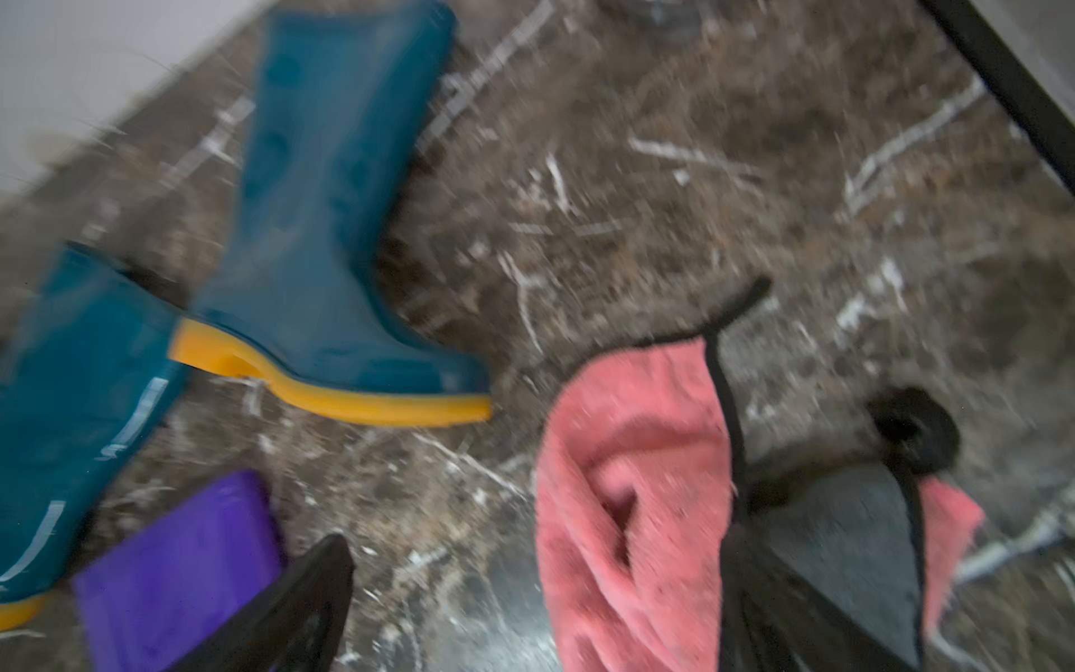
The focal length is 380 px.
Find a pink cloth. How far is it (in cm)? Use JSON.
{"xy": [595, 481], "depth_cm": 21.9}
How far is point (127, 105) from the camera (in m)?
0.40
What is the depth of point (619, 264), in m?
0.25
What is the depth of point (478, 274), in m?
0.27
